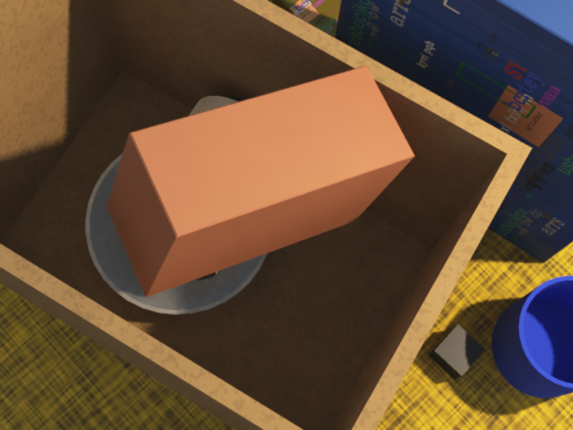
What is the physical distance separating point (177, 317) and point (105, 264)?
0.066 meters

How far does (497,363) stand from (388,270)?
10.4 centimetres

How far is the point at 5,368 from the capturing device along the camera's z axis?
67.9cm

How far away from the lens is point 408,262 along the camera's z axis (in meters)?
0.707

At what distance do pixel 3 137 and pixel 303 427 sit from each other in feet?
0.947

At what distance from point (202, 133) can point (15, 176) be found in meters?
0.247

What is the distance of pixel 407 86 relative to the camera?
0.510m

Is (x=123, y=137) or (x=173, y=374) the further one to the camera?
(x=123, y=137)

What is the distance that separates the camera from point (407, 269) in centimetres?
70.5

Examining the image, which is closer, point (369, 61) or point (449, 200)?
point (369, 61)

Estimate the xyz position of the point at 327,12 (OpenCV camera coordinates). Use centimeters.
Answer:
(3.0, -14.8, 68.4)

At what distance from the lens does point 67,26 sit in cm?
60.8

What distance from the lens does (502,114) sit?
55.1cm

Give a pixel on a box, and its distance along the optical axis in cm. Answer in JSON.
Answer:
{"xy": [252, 176], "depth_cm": 46.4}

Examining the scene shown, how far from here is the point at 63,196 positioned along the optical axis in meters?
0.712

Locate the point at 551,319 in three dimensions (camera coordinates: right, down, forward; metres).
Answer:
(0.197, 0.078, 0.697)

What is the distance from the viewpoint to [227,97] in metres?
0.632
